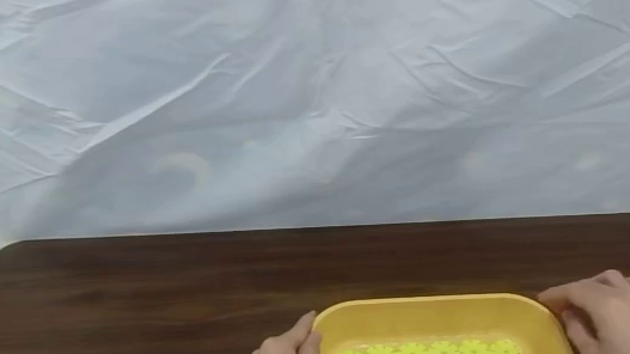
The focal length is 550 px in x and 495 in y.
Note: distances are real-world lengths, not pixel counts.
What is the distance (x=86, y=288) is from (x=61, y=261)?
0.075 m

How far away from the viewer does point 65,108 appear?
578mm

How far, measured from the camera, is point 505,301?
554 millimetres

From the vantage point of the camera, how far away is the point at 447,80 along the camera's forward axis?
21.29 inches

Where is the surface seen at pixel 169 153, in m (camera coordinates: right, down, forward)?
(-0.159, -0.027, 0.646)

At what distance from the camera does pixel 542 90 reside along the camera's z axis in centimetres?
55.7

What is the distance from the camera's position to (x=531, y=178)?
659 millimetres

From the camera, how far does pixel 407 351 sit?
0.555 m

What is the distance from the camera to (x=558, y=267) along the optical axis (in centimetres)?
63.8

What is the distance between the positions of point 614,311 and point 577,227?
34.7cm

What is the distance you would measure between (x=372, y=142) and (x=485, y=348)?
27.2 centimetres

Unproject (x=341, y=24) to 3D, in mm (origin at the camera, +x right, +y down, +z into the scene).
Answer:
(27, -156, 530)

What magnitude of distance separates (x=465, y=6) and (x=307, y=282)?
0.374 m

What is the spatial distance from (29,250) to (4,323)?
13.2 centimetres

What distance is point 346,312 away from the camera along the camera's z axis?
56.3 centimetres

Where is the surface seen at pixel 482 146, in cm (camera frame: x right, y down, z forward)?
(19.1, -3.9, 61.8)

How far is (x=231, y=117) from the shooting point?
0.598 meters

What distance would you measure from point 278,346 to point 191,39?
30.6 centimetres
